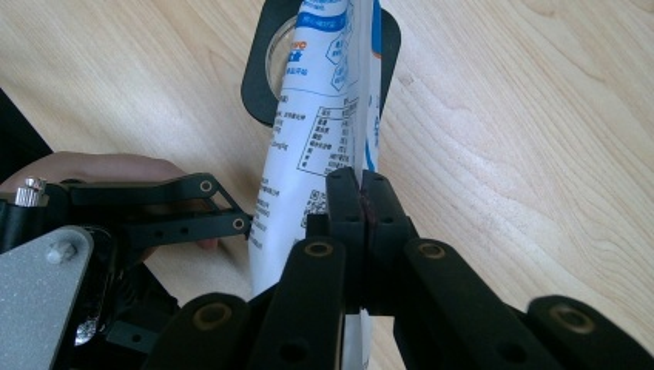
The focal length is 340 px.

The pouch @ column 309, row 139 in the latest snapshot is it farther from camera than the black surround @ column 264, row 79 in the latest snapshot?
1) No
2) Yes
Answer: 1
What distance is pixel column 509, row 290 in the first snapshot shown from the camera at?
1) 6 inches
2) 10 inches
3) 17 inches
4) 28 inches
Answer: 2
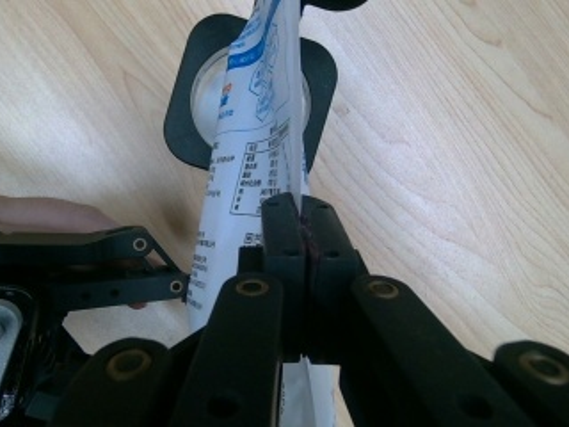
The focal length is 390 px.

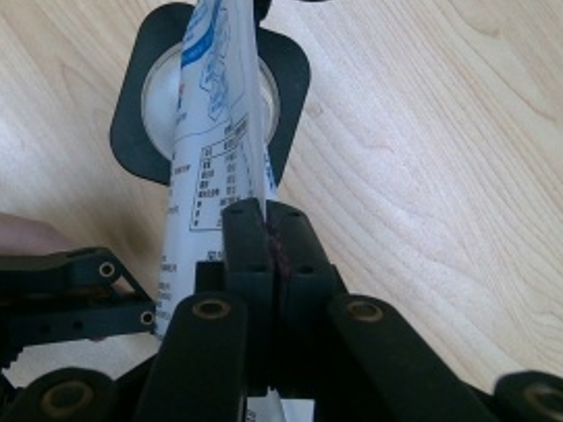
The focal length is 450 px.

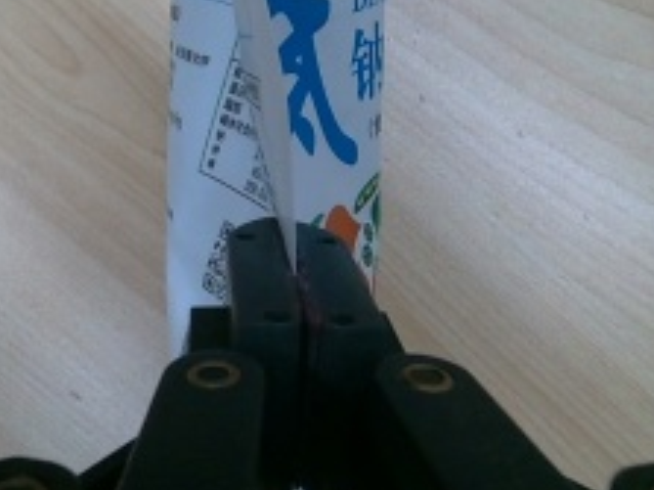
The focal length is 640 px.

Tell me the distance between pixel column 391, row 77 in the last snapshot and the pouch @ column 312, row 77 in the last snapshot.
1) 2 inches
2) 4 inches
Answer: 2
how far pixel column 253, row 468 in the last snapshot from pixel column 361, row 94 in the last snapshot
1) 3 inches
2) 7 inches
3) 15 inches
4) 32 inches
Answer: 1
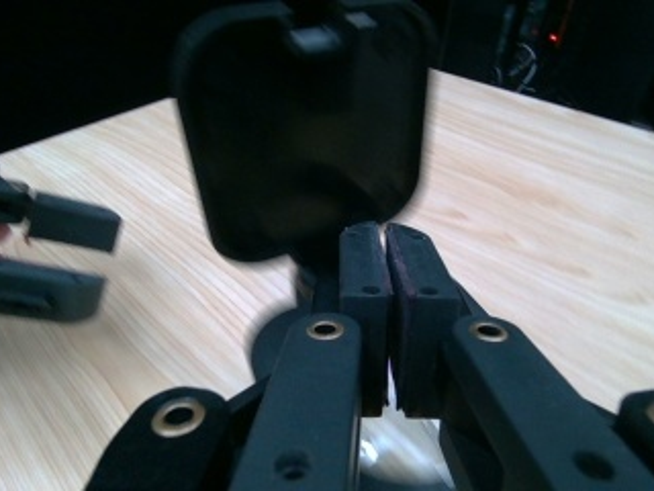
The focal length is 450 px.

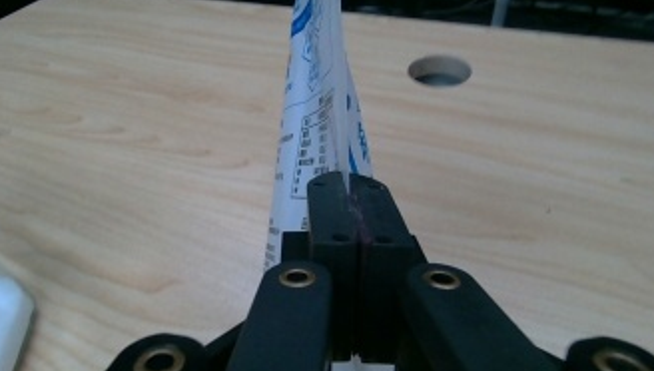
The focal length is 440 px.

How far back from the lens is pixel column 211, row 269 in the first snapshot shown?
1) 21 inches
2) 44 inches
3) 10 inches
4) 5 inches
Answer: 3
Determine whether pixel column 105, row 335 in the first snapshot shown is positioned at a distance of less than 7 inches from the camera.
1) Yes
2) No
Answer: 1
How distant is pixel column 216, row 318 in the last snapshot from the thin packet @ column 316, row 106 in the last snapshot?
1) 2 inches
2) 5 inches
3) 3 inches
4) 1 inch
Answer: 2
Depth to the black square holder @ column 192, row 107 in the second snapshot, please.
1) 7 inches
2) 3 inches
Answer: 1
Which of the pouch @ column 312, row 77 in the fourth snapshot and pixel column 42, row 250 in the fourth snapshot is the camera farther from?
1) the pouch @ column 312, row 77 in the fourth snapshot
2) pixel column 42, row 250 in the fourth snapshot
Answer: 2
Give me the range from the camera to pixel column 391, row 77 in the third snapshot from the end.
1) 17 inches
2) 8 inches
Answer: 2
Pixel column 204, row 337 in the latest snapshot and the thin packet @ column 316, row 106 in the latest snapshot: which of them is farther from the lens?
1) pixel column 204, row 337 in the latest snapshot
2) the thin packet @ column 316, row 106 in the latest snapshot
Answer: 1
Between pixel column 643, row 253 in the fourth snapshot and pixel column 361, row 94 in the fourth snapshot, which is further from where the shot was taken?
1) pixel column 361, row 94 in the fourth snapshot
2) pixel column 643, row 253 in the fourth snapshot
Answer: 2
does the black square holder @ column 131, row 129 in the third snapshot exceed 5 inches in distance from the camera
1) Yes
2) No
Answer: 1
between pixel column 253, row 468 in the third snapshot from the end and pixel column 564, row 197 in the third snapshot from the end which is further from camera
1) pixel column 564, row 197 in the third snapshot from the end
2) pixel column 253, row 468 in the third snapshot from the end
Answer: 1
